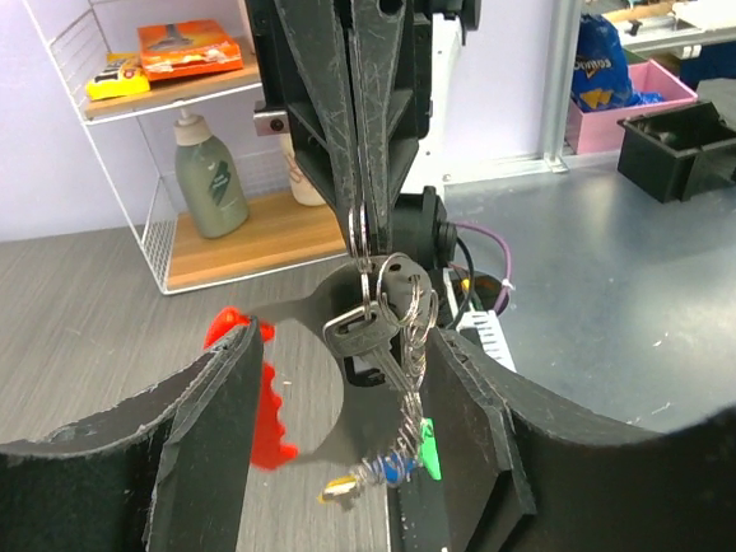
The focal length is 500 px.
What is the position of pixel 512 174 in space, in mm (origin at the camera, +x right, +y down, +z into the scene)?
(223, -157, 777)

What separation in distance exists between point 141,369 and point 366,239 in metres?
0.49

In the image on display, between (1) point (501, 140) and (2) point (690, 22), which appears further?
(2) point (690, 22)

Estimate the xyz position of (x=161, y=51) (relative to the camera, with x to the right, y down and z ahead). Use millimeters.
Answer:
(-224, -243, 532)

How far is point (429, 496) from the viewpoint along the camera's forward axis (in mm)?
413

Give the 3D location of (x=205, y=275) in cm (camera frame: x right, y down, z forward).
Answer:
(-21.6, -0.1, 66.0)

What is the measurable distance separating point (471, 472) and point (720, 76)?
4.982ft

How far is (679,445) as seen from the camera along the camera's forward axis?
4.2cm

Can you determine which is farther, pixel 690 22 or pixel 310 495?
pixel 690 22

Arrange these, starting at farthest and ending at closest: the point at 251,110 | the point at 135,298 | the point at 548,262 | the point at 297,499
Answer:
the point at 251,110 → the point at 135,298 → the point at 548,262 → the point at 297,499

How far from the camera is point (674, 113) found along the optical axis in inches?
28.20

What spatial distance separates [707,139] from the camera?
0.73 metres

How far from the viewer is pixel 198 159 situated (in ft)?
2.12

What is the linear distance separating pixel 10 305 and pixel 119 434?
771mm

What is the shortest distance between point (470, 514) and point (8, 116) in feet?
2.87

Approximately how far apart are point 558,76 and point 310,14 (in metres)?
0.66

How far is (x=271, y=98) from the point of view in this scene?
0.698 ft

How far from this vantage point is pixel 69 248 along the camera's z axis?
0.78 metres

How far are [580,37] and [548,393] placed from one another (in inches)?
29.24

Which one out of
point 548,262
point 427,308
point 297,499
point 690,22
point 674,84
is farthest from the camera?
point 690,22

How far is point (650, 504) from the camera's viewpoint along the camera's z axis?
48 millimetres

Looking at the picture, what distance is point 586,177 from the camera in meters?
0.75

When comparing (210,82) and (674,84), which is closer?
(210,82)
